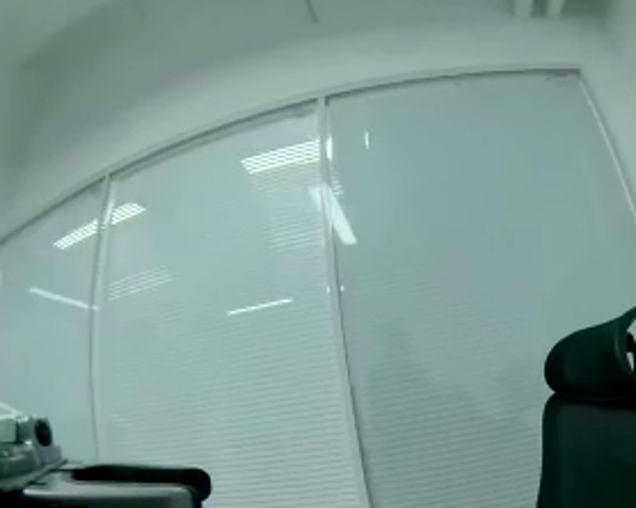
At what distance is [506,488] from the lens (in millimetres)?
814

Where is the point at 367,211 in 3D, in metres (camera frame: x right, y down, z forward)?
(0.182, -0.165, 1.350)

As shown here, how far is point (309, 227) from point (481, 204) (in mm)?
662

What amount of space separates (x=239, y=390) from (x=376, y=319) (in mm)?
567

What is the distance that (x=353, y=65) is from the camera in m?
1.69

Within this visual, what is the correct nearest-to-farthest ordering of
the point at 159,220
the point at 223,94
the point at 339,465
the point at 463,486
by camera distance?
the point at 463,486, the point at 339,465, the point at 159,220, the point at 223,94

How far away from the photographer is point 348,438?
3.432 feet

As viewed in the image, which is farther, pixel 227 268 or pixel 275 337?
pixel 227 268

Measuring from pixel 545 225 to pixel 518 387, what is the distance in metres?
0.63

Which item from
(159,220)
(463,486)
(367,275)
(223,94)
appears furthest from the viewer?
(223,94)

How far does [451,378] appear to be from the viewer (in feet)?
3.33

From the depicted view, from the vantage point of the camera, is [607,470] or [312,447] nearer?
[607,470]

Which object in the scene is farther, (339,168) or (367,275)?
(339,168)

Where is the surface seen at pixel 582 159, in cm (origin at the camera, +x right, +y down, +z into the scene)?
(104.4, -46.2, 117.7)

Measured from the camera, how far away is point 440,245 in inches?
47.49

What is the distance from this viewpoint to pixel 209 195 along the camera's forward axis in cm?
162.8

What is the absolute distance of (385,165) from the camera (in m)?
1.41

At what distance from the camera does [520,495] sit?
31.06 inches

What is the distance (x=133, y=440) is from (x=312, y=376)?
2.780 ft

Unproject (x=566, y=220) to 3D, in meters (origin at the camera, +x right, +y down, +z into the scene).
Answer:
(0.908, -0.173, 1.097)

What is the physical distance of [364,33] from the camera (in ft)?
5.84

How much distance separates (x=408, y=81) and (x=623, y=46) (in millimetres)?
1168

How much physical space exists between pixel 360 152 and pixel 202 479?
1.40 metres
